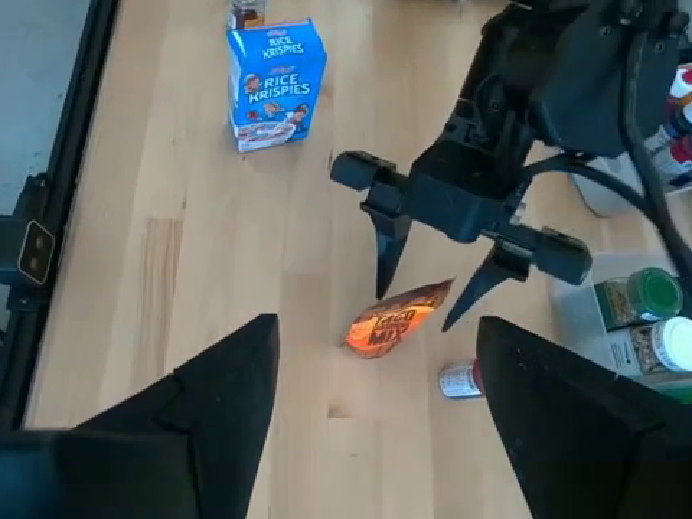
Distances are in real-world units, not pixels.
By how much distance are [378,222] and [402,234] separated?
0.080ft

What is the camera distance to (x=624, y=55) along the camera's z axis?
20.9cm

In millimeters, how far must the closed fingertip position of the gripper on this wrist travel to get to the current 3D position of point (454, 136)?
211

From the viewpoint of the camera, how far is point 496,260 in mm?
307

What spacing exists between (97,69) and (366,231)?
1.041 feet

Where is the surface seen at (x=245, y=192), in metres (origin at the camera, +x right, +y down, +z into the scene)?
(-0.098, -0.066, 0.457)

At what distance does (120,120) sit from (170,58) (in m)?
0.091

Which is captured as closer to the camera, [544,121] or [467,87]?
[544,121]

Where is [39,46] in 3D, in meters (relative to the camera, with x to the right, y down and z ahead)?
(-0.909, -0.631, 1.357)

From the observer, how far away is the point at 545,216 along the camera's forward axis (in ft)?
1.740

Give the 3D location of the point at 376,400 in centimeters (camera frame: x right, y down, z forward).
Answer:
(2.8, 12.6, 42.3)

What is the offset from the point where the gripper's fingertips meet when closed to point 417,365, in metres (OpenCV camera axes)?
(0.058, 0.082, 0.332)

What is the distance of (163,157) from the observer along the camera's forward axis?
450 millimetres

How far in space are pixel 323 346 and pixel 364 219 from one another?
13.5cm

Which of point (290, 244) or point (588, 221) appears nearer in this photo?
point (290, 244)

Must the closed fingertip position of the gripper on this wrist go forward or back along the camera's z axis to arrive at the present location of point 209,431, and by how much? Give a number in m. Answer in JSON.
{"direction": "back", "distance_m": 0.046}

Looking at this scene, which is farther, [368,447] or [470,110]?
[368,447]

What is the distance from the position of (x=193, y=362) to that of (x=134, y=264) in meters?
0.371

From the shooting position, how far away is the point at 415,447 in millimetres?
417

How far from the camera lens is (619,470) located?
0.062 meters

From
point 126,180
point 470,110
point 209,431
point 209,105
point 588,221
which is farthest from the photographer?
point 588,221

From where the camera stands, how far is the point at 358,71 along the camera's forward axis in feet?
1.760

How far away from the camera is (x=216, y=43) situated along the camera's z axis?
19.89 inches

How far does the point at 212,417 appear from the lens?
64 mm

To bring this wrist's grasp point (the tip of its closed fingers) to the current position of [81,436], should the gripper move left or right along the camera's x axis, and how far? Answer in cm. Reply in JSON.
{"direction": "left", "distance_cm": 3.1}

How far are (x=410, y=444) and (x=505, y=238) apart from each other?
21.6 cm

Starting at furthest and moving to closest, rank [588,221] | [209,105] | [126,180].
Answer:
[588,221] → [209,105] → [126,180]
